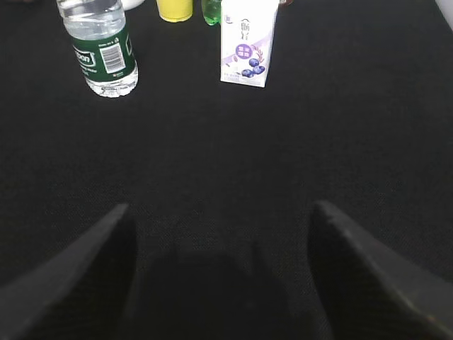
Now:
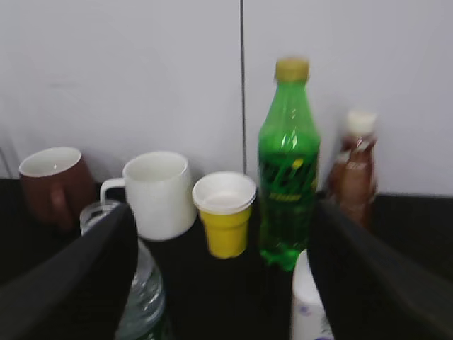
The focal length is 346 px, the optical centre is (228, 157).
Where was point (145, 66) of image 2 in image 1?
out of view
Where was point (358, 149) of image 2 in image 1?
out of view
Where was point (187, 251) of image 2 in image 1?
[143, 17]
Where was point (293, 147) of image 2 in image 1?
out of view
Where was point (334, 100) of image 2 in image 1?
out of view
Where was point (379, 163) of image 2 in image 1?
out of view
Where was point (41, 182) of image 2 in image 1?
out of view
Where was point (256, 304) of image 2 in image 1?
[199, 43]
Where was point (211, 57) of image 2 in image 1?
out of view
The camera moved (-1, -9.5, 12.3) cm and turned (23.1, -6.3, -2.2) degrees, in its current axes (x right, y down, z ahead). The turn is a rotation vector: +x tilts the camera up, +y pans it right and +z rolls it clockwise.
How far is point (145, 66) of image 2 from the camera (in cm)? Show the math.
In image 1: out of view, so can't triangulate
Depth by eye ≈ 49.5 cm
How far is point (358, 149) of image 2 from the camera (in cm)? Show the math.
In image 1: out of view, so can't triangulate
Depth by eye ≈ 40.0 cm
